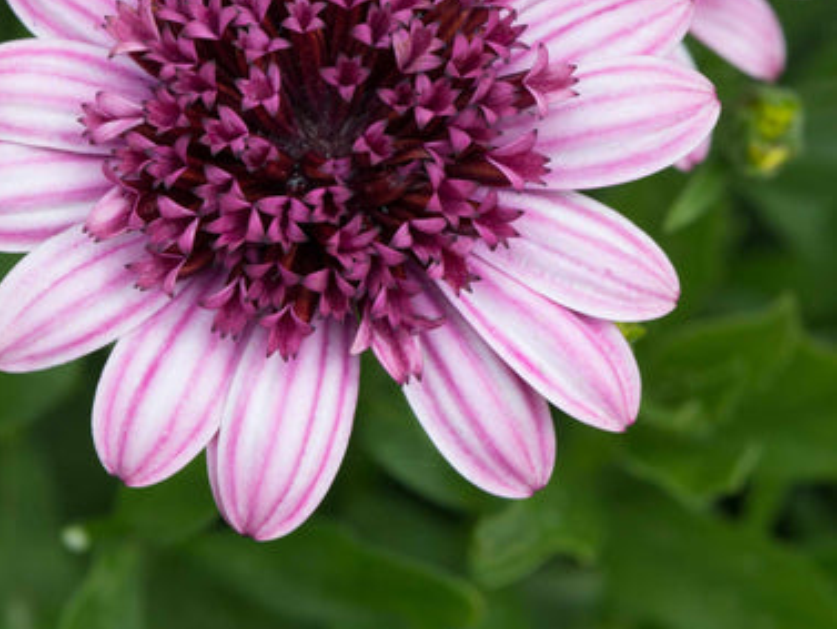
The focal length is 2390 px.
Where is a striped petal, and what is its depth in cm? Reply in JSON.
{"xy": [283, 432], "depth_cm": 15.2}
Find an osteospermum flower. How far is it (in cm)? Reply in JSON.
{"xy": [327, 150], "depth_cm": 16.6}
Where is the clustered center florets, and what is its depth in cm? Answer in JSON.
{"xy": [320, 118], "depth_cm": 16.7}
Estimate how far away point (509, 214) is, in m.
0.154
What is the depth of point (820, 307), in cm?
22.8
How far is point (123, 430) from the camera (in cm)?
15.2
